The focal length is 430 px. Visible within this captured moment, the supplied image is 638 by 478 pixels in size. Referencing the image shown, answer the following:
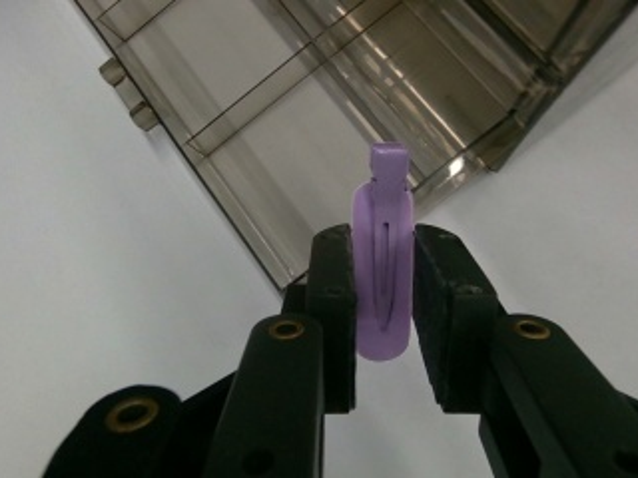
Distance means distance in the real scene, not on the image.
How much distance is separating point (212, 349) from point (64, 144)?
0.382 feet

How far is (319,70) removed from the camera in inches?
7.29

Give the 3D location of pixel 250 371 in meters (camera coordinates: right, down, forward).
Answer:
(-0.010, 0.019, 0.063)

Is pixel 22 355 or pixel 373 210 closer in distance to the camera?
pixel 373 210

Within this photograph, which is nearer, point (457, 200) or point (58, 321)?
point (457, 200)

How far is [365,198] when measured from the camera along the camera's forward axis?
96 millimetres

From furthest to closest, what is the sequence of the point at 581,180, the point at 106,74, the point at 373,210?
1. the point at 106,74
2. the point at 581,180
3. the point at 373,210

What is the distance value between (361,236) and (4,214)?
7.33 inches

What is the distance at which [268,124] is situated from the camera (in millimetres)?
187

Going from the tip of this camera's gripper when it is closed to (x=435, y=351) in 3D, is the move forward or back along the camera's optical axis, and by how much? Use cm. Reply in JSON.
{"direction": "back", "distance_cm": 3.2}

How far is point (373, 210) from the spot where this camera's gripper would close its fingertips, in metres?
0.021

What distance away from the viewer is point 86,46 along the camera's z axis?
20.9 cm

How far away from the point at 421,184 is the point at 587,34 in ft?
0.296

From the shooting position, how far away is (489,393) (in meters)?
0.074

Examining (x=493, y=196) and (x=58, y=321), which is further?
(x=58, y=321)

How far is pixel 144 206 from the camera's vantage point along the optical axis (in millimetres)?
193

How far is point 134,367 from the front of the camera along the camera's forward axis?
7.25 inches

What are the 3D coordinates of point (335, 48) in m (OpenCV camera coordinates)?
(0.008, -0.081, 0.184)

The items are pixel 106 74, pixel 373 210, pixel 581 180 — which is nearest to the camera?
pixel 373 210

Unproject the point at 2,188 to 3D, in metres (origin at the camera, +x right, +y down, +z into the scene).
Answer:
(-0.144, -0.023, 0.207)

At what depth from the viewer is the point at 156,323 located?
18.5 cm

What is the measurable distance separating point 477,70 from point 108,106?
0.535 ft

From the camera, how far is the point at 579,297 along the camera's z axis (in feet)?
0.513

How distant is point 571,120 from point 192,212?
0.160 meters

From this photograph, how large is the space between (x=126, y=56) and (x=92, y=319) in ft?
0.389

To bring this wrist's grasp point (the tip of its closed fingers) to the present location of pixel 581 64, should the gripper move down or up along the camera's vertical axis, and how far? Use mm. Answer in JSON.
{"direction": "up", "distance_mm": 45}

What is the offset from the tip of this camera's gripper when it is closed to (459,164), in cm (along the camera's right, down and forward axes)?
(4.0, -3.6, 5.8)
